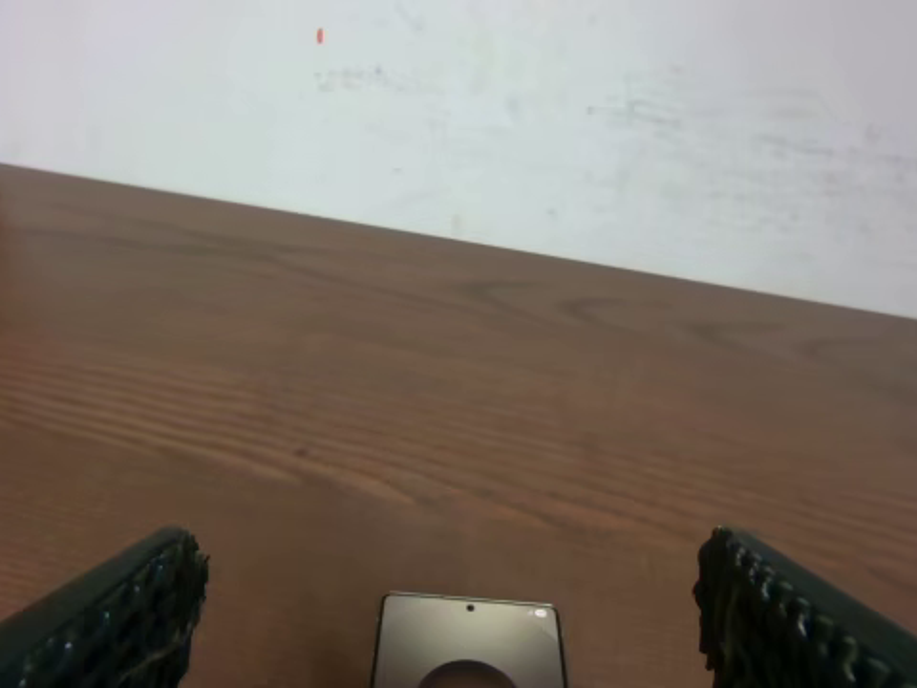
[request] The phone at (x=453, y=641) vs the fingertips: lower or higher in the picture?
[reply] lower
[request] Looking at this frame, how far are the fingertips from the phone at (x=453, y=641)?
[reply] 174mm
